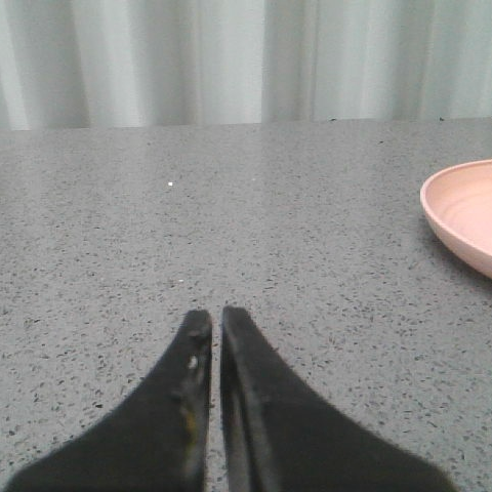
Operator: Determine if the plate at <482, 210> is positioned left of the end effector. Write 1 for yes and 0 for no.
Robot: 0
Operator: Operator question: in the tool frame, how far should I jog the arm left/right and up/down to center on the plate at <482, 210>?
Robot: The gripper should go 196 mm right and 46 mm down.
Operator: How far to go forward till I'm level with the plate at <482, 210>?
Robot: Around 245 mm to go.
